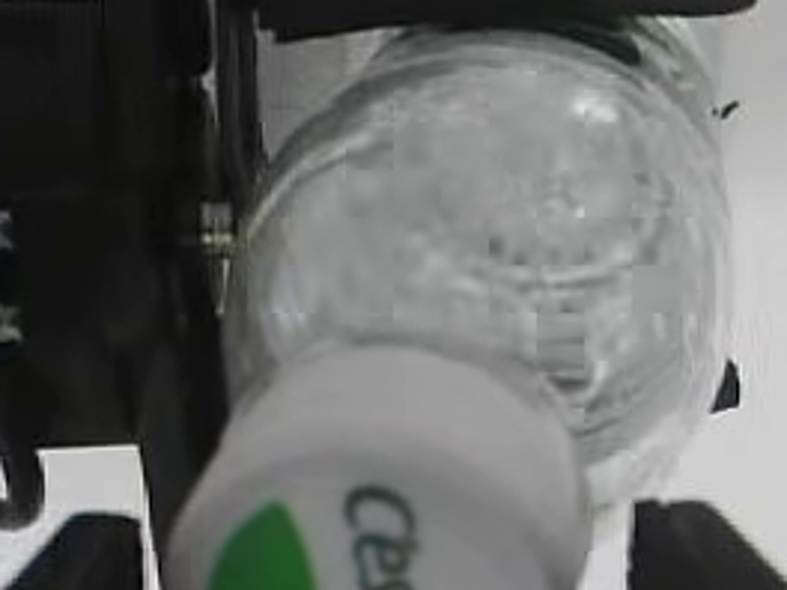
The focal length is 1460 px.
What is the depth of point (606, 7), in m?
0.200
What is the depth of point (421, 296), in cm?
15.7
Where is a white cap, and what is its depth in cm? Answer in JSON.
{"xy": [383, 537], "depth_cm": 10.5}
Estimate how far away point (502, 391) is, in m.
0.113
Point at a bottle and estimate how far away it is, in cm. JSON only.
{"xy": [475, 287], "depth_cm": 15.7}
